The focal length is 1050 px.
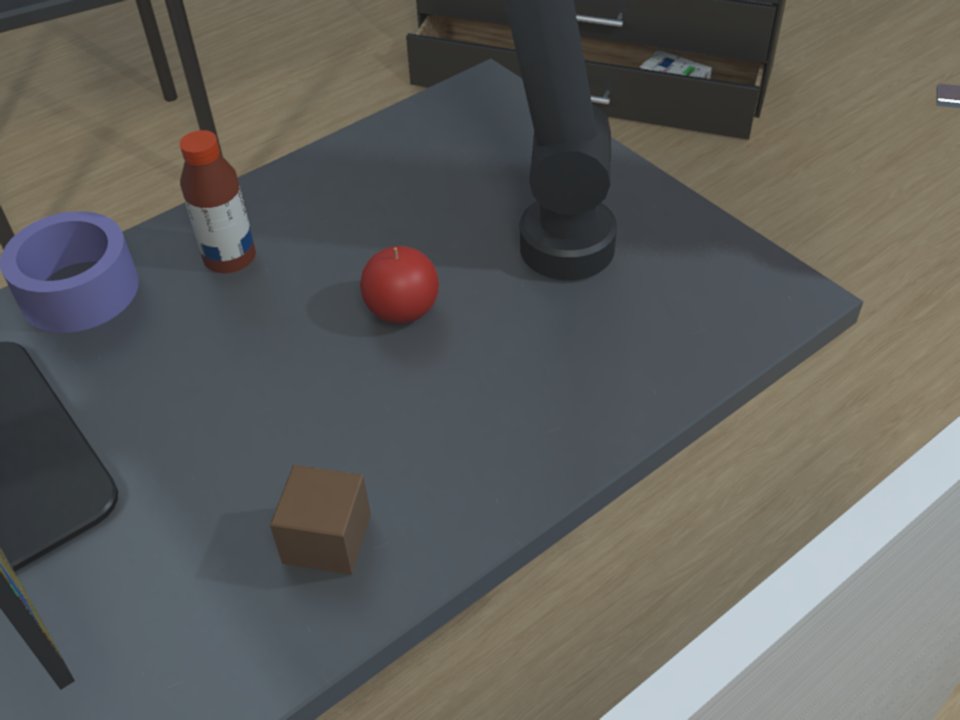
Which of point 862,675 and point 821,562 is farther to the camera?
point 862,675

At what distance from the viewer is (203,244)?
917mm

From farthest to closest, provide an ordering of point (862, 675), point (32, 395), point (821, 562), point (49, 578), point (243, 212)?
point (243, 212)
point (32, 395)
point (49, 578)
point (862, 675)
point (821, 562)

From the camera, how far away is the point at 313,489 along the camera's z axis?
0.715 metres

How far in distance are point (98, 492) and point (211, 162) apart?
282mm

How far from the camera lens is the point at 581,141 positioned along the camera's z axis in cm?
83.0

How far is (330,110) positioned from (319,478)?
5.132ft

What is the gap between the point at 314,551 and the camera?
712mm

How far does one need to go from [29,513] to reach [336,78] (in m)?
1.637

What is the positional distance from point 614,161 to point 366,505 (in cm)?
46.4

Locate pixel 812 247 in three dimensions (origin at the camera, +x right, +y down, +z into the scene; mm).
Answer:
(580, -196, 1836)

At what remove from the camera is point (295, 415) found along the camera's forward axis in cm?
82.5

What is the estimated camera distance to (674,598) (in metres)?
1.387

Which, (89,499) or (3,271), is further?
(3,271)

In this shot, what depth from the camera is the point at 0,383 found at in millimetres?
843

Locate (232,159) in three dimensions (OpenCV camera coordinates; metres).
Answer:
(-0.483, -0.391, 2.054)

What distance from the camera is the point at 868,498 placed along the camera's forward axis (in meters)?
0.442
